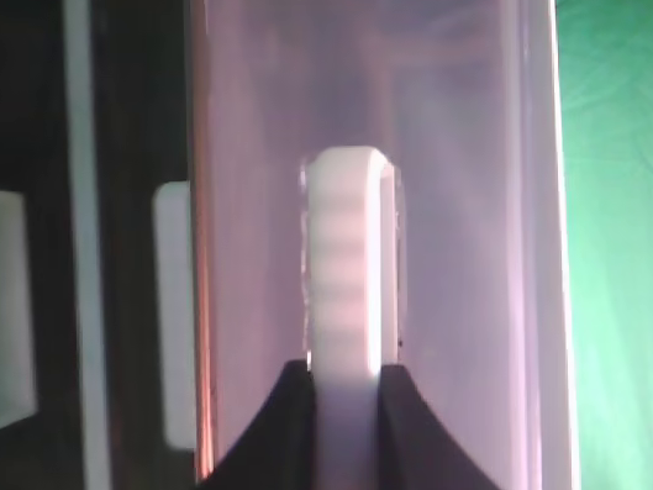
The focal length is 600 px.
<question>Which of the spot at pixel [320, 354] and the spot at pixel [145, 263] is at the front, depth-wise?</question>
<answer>spot at pixel [320, 354]</answer>
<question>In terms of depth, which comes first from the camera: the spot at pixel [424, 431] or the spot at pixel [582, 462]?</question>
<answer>spot at pixel [424, 431]</answer>
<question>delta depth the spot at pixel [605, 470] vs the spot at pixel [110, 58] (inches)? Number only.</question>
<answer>6.2</answer>
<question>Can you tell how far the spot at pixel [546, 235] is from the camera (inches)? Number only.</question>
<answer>8.4</answer>
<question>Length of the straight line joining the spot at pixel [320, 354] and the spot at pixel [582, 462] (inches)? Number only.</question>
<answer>15.2</answer>
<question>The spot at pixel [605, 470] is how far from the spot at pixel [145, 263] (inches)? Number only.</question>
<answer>13.5</answer>
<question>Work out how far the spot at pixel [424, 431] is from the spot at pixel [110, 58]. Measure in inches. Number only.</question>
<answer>8.9</answer>
